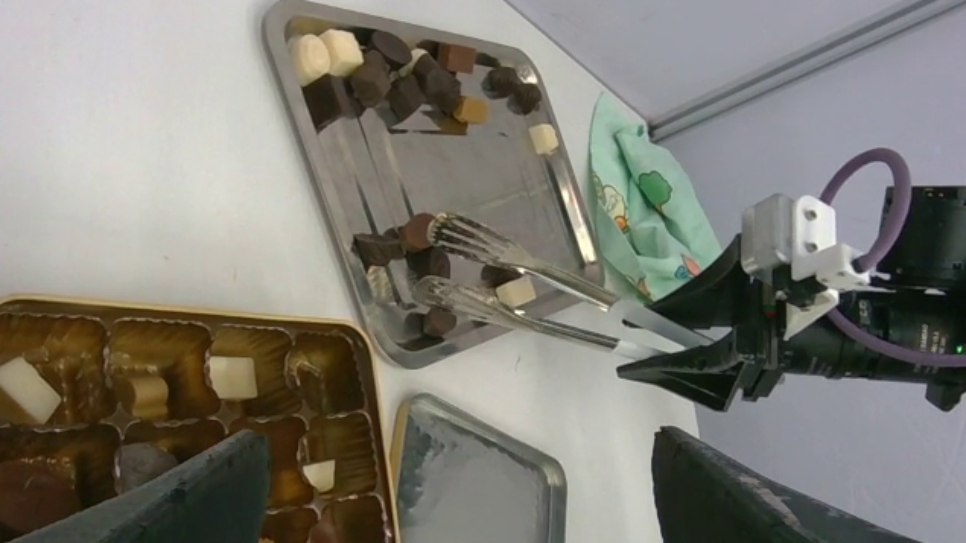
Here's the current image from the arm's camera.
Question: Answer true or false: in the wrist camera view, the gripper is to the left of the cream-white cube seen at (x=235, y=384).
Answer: false

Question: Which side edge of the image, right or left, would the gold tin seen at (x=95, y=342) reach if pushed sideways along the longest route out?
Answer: right

